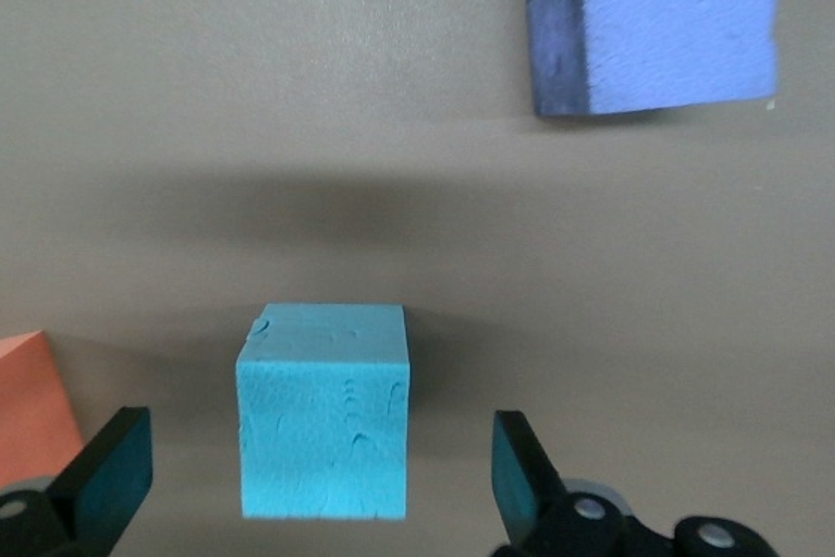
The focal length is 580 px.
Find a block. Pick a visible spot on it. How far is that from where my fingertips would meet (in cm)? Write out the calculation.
Where the fingertips would meet: at (324, 423), depth: about 16.4 cm
Block: at (320, 369), depth: about 19.4 cm
Forward = object depth - fingertip depth = 19.4 - 16.4 = 3.0 cm
Right of the fingertips: about -0.3 cm
Down from the fingertips: about -0.7 cm
Straight-line distance = sqrt(forward^2 + right^2 + down^2) = sqrt(3.0^2 + (-0.3)^2 + (-0.7)^2) = 3.1 cm
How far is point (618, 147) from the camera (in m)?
0.243
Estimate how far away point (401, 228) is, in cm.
24.8
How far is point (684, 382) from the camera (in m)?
0.261
